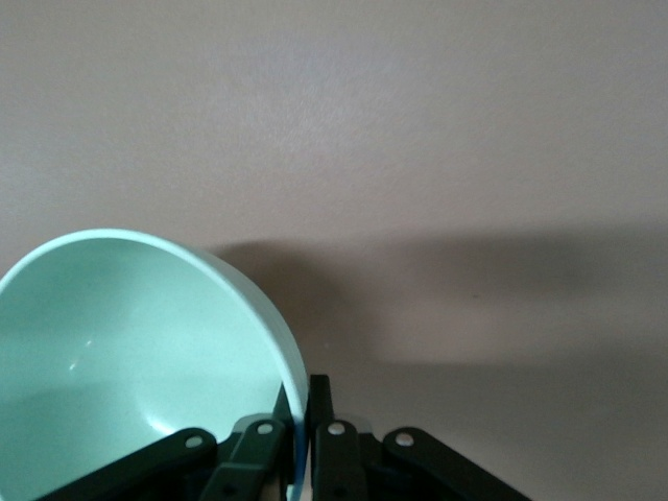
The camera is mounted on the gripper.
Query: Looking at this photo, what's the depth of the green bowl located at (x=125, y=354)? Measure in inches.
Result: 7
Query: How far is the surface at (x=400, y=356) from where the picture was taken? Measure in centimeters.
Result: 19
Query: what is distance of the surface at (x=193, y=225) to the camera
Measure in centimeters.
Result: 21
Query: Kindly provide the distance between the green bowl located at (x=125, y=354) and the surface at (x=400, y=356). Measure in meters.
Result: 0.12
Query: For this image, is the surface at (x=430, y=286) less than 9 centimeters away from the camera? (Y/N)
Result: N
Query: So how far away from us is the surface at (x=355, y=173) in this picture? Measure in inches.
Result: 7
